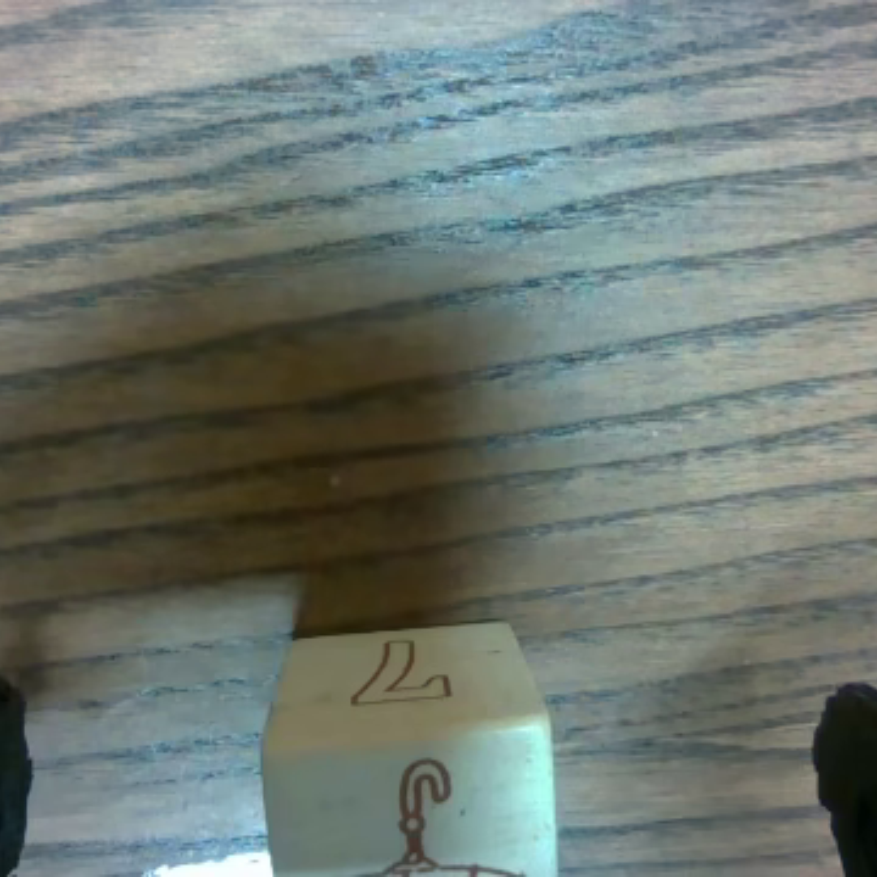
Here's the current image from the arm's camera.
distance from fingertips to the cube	1.5 cm
